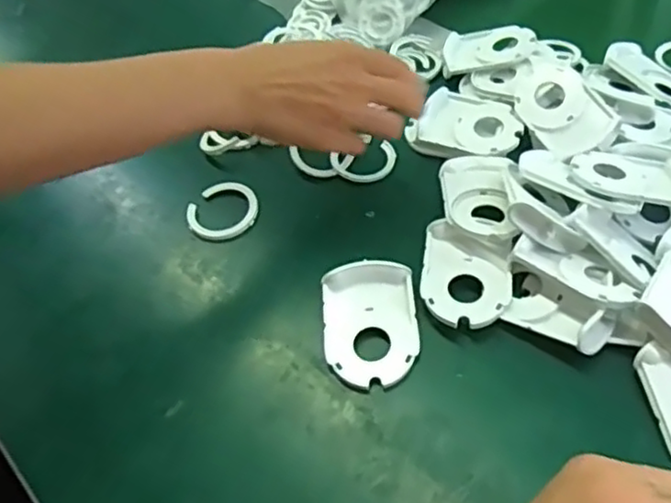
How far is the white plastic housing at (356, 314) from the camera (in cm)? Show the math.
Opposite edges: (366, 260), (366, 391)
Physical size ≈ 8.3 cm
Apparent size = 391 − 260 = 131 px
Focal length ≈ 660 px
Distance from the camera = focal length × physical size ÷ apparent size = 660 × 8.3 ÷ 131 = 41.8 cm
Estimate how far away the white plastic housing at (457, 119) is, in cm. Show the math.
Opposite edges: (416, 120), (517, 147)
Physical size ≈ 8.5 cm
Apparent size = √((517 − 416)² + (147 − 120)²) = 105 px
Distance from the camera = focal length × physical size ÷ apparent size = 660 × 8.5 ÷ 105 = 53.4 cm
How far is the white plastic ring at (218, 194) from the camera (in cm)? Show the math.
Opposite edges: (186, 211), (259, 211)
Physical size ≈ 5.5 cm
Apparent size = 259 − 186 = 73 px
Distance from the camera = focal length × physical size ÷ apparent size = 660 × 5.5 ÷ 73 = 49.7 cm
